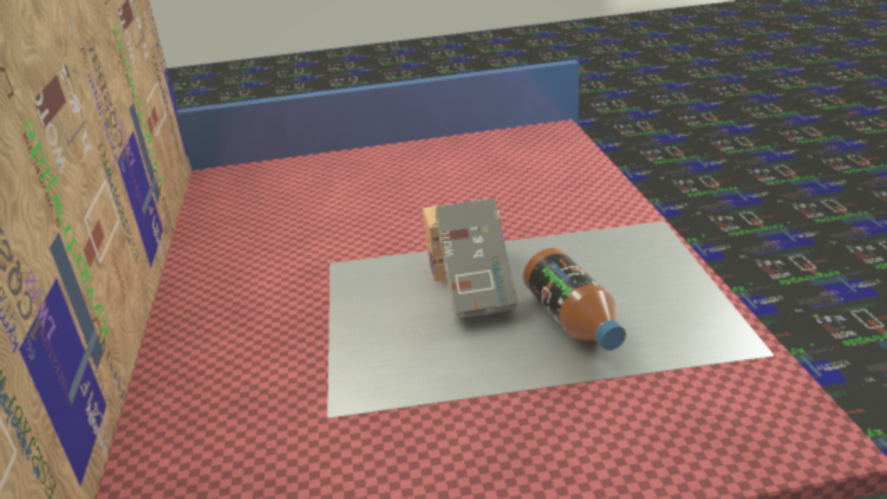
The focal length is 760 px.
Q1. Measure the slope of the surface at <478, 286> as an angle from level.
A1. 42°

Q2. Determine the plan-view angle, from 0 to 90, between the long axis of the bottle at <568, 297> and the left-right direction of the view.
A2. 69°

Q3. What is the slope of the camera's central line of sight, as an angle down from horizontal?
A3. 30°

